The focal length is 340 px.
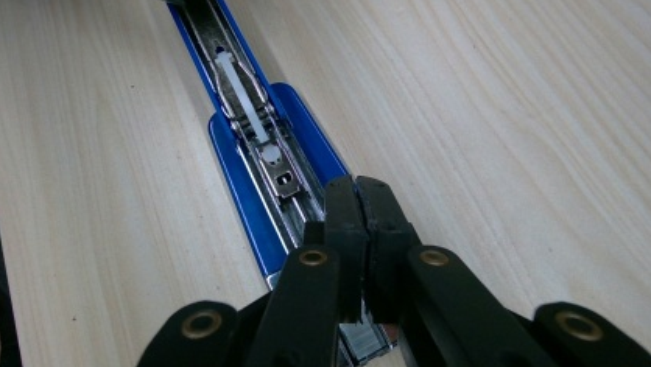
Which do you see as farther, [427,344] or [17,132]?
[17,132]

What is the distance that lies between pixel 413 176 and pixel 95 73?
0.19 meters

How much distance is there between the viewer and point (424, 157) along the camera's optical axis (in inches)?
6.55

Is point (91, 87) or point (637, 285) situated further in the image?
point (91, 87)

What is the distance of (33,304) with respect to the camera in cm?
16.2

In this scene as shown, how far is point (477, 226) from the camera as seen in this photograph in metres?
0.16

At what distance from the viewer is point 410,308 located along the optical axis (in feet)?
0.23

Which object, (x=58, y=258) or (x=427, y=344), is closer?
(x=427, y=344)

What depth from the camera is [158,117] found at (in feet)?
0.60

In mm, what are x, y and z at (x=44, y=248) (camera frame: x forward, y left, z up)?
(169, 141, -33)

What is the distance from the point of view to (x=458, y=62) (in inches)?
7.03

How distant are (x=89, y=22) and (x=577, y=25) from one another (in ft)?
0.91

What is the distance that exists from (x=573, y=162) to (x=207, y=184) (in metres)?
0.18

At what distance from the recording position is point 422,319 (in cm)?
6.5

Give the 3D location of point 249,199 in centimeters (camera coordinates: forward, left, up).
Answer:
(15.5, 3.5, -0.8)

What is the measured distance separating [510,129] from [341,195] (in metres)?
0.12

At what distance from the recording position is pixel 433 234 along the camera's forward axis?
157 millimetres
